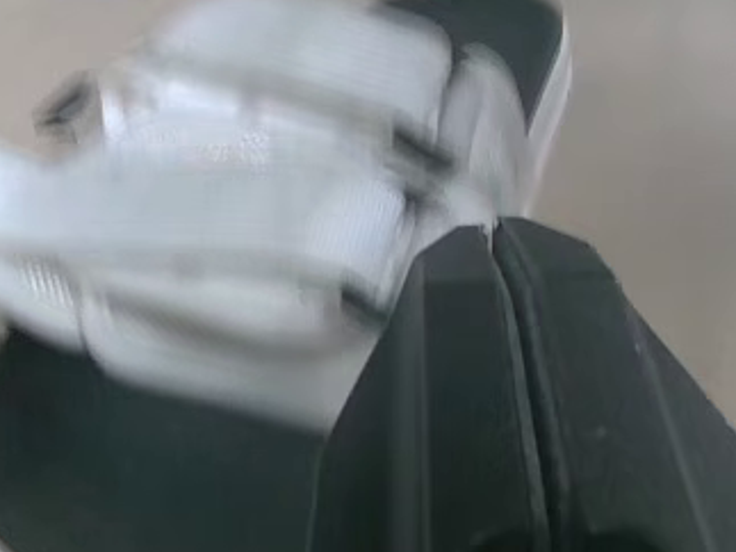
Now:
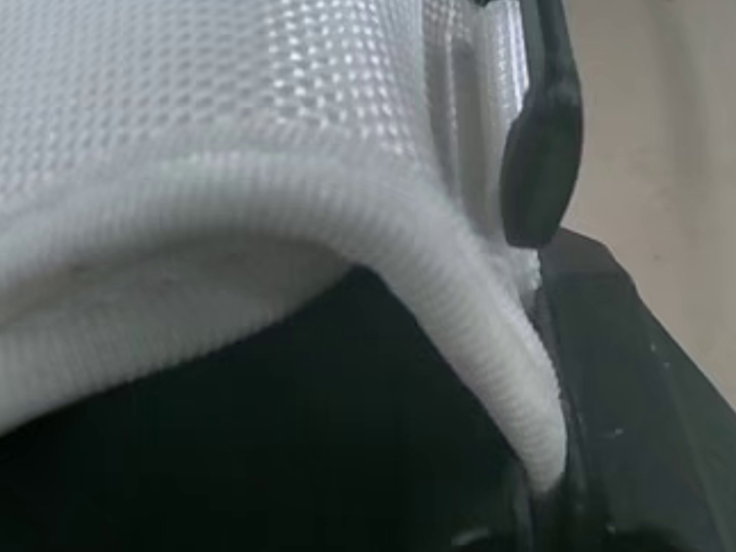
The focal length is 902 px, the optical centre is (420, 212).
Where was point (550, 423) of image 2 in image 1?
moved
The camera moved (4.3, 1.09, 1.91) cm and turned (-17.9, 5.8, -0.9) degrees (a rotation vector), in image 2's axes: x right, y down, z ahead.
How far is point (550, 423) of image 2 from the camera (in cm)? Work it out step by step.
Same point in image 1: it moved, so can't triangulate
Depth: about 6.0 cm
